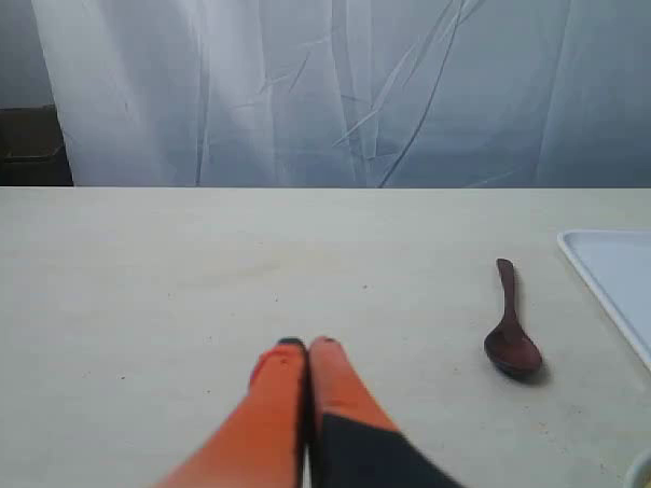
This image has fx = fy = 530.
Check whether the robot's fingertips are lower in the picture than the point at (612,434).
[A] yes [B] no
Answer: [B]
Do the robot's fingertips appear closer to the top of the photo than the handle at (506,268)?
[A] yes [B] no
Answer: [B]
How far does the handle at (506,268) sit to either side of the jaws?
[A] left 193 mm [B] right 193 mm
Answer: [B]
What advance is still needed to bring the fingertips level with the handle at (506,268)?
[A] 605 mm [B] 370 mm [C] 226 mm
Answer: [B]
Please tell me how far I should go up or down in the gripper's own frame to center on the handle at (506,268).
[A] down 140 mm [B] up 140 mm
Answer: [A]
